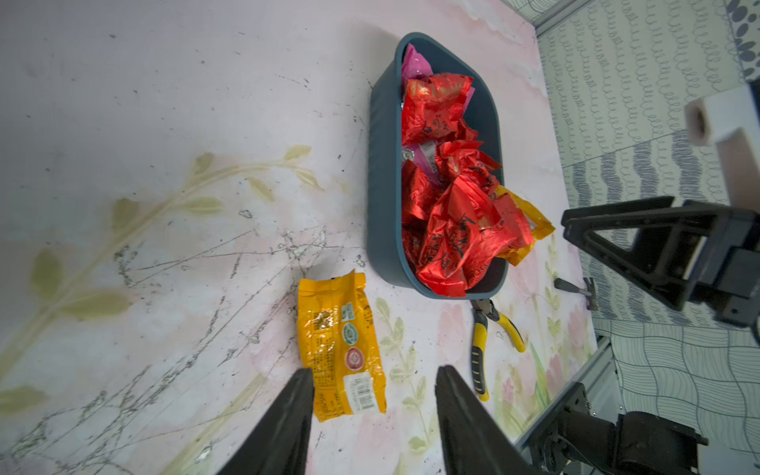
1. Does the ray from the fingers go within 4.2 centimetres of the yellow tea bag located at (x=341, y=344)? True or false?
false
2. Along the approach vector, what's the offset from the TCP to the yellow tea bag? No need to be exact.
8 centimetres in the pointing direction.
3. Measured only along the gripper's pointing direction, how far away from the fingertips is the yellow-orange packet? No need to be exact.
Roughly 18 centimetres ahead of the tips.
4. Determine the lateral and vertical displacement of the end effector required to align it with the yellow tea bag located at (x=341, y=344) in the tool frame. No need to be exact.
Move the gripper 3 centimetres to the left and 7 centimetres down.
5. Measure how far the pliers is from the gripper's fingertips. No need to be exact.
Distance is 28 centimetres.
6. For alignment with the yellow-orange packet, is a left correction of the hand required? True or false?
false
